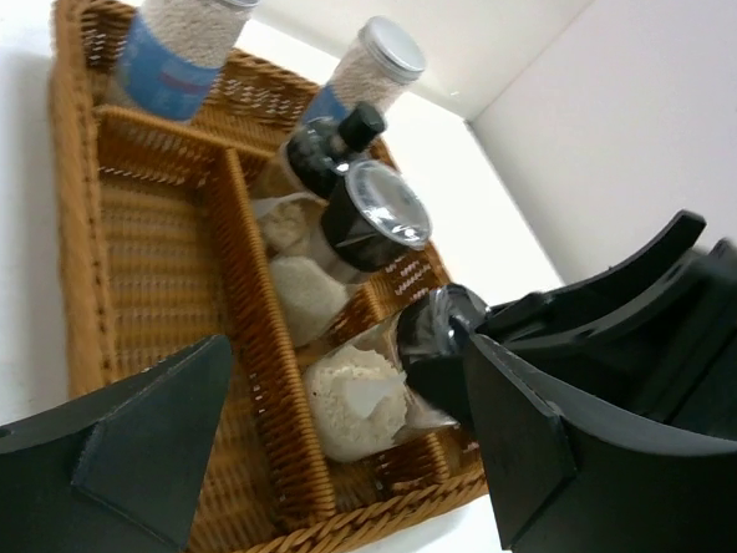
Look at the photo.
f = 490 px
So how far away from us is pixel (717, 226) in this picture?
0.692 metres
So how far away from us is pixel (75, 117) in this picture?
0.273 metres
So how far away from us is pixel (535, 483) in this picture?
0.087 metres
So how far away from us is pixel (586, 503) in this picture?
0.068 metres
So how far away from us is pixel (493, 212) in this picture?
0.763 metres
